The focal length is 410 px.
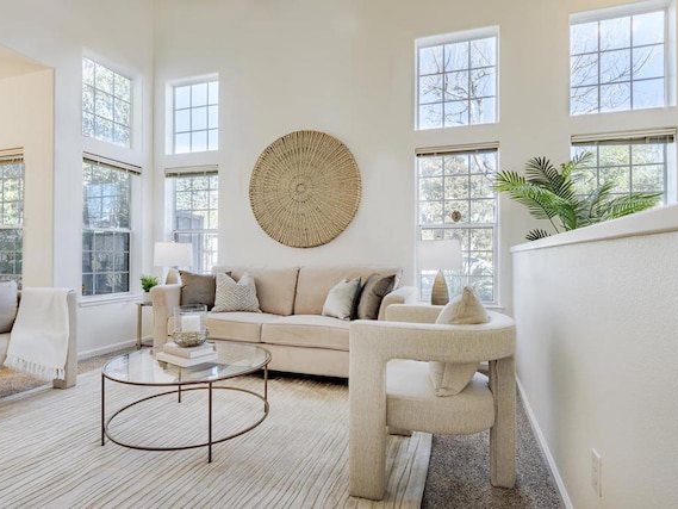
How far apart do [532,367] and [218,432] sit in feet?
6.15

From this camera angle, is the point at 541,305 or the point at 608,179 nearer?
the point at 541,305

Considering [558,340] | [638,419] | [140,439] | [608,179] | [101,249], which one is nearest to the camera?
[638,419]

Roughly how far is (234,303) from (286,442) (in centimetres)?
176

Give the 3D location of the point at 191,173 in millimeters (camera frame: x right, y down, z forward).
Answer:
(-1720, -942, 4760)

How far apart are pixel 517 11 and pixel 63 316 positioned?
14.7 ft

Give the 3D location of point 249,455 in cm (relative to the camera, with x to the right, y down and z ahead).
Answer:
(-45, 101, 206)

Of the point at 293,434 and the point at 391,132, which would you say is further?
the point at 391,132

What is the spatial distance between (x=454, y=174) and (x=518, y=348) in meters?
1.70

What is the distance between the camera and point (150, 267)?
4.80 m

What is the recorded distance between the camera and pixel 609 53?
3609 millimetres

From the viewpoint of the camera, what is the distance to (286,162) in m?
4.37

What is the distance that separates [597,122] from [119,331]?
501cm

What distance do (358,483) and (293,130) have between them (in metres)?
3.53

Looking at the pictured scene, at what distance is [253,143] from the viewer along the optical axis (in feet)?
14.8

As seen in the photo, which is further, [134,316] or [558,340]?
[134,316]

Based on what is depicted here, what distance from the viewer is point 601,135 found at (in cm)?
352

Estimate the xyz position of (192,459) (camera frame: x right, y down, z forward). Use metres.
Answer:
(-0.72, 1.01, 2.01)

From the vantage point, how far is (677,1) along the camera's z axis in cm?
333

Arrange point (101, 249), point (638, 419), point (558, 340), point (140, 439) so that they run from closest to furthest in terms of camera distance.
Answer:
point (638, 419)
point (558, 340)
point (140, 439)
point (101, 249)

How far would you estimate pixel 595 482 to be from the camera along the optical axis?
130cm

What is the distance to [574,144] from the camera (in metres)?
3.62

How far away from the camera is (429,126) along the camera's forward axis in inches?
159
